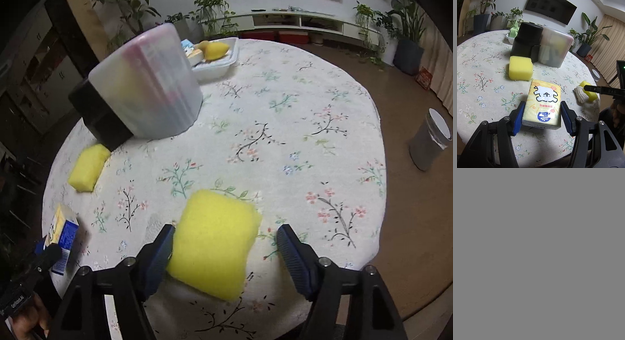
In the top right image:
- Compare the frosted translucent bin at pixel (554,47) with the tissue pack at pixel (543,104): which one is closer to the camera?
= tissue pack
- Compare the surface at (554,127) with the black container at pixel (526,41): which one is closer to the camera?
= surface at (554,127)
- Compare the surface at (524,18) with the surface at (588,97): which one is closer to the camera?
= surface at (588,97)
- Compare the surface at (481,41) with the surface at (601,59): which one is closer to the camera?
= surface at (481,41)
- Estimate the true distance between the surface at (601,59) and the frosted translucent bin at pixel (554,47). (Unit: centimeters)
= 296.7
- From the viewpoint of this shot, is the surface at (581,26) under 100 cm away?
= no
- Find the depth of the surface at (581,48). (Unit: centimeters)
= 227.6
